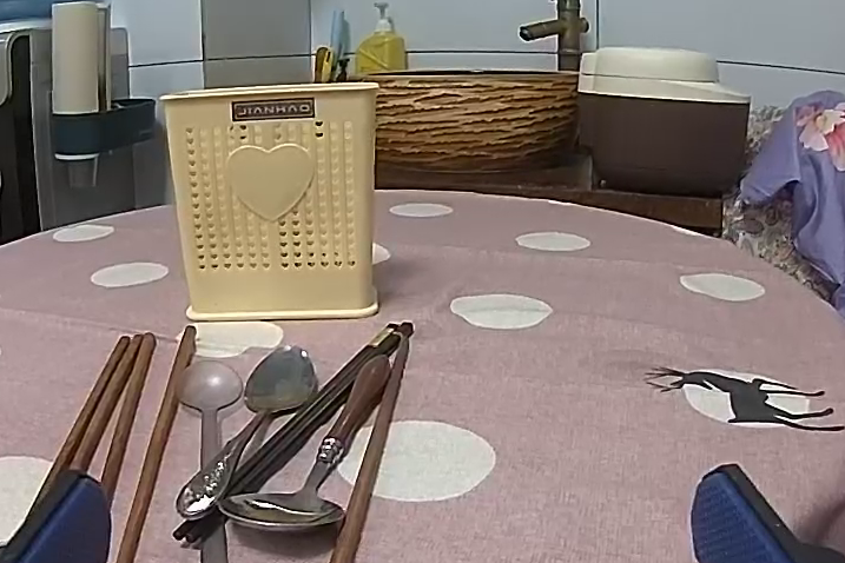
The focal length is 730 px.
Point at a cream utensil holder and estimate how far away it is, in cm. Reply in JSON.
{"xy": [269, 167], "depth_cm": 45.9}
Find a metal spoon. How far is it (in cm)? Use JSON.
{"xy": [276, 514], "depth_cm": 25.3}
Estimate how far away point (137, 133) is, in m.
1.085
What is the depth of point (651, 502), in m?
0.274
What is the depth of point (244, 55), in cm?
123.6
